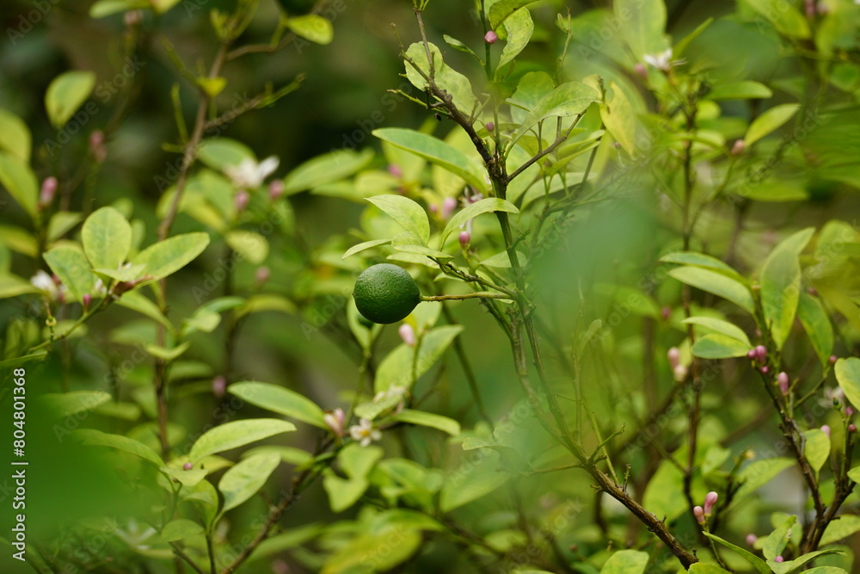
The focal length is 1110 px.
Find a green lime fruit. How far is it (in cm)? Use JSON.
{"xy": [385, 293], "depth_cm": 57.1}
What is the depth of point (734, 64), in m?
0.869
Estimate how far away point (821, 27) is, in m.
0.862
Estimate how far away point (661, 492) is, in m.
0.788
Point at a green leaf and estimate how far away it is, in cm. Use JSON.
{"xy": [783, 285], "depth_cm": 69.5}
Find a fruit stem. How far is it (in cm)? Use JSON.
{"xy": [465, 296], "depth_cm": 56.5}
